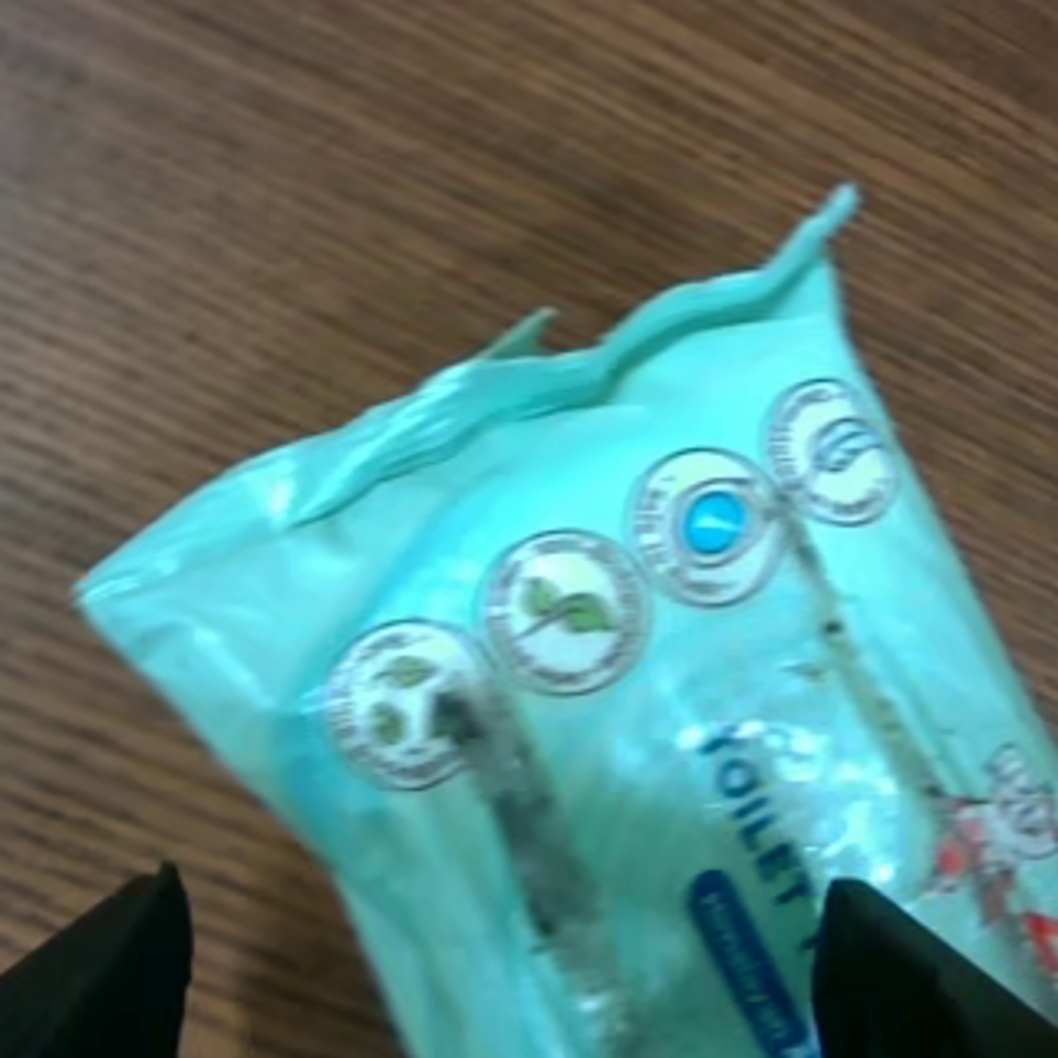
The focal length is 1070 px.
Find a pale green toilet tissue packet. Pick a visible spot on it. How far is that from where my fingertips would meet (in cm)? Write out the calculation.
Where the fingertips would meet: pixel (497, 930), depth ~ 9.5 cm
Pale green toilet tissue packet: pixel (565, 627), depth ~ 9.2 cm
Forward = object depth - fingertip depth = 9.2 - 9.5 = -0.3 cm
Right of the fingertips ~ 0.6 cm
Down from the fingertips ~ -2.7 cm
Distance = sqrt(forward**2 + right**2 + down**2) = sqrt((-0.3)**2 + 0.6**2 + (-2.7)**2) = 2.8 cm
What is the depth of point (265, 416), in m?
0.120
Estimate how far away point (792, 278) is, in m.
0.116
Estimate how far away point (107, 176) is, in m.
0.119
